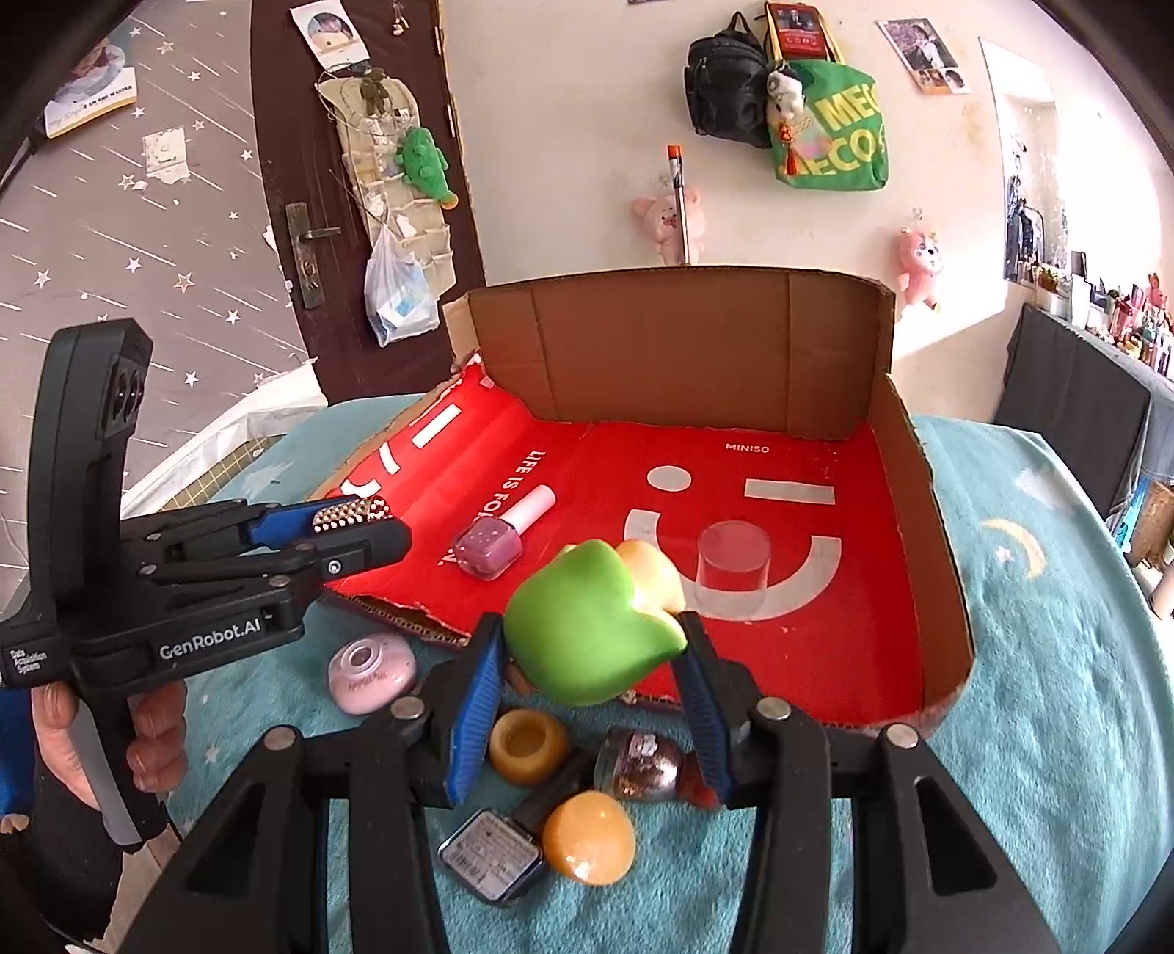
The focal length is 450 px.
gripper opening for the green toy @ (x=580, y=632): 4.5 centimetres
